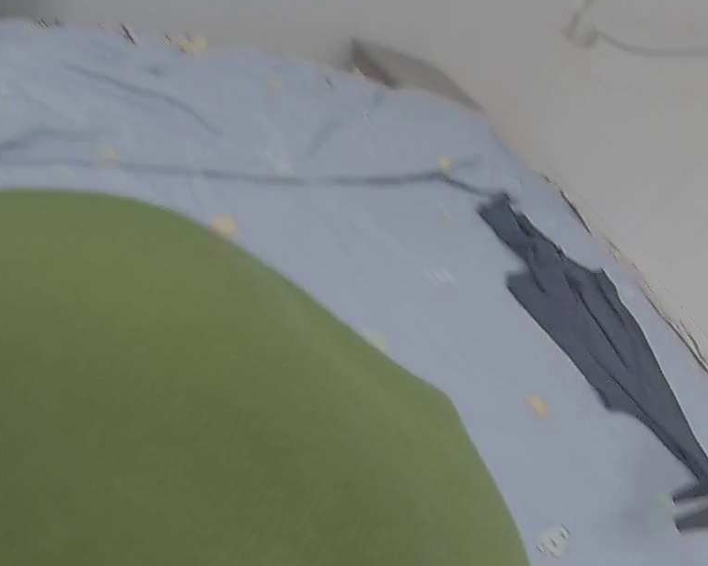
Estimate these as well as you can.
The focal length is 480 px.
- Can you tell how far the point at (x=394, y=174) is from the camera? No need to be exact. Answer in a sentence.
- The distance between the lens and the point at (x=394, y=174) is 89 centimeters.
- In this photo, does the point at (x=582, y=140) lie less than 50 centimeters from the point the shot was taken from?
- No.
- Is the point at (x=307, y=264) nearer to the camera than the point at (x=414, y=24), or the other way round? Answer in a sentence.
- Between the point at (x=414, y=24) and the point at (x=307, y=264), the one more in the foreground is the point at (x=307, y=264).
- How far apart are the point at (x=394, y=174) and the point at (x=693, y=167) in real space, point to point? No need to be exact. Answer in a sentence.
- The Euclidean distance from the point at (x=394, y=174) to the point at (x=693, y=167) measures 76 centimeters.
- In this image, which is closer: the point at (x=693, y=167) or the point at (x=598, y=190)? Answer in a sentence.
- Of the two, the point at (x=693, y=167) and the point at (x=598, y=190), the one nearest the camera is the point at (x=693, y=167).
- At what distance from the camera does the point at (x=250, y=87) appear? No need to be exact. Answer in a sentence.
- The z-distance from the camera to the point at (x=250, y=87) is 82 centimeters.
